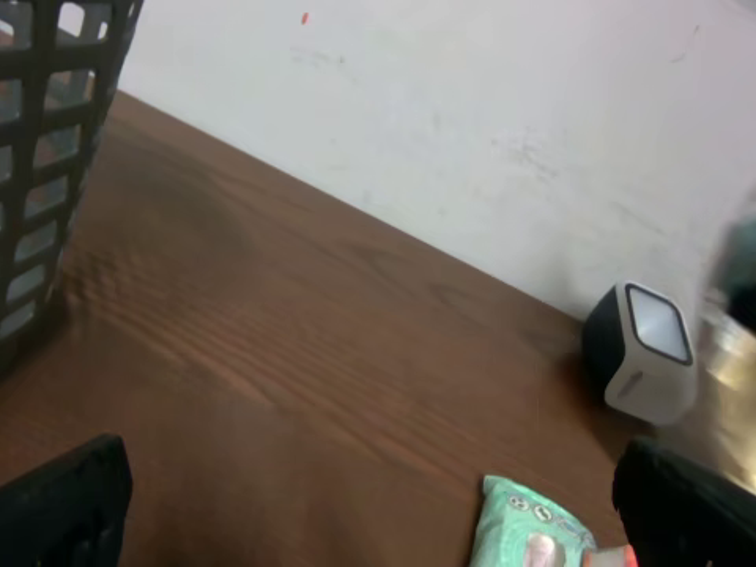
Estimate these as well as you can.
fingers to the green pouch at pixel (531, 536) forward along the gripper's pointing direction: 12.3 centimetres
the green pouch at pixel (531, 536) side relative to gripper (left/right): Right
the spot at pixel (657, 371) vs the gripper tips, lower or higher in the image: Higher
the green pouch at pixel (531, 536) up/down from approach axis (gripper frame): Down: 17.9 centimetres
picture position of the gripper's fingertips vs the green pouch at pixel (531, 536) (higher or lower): Higher
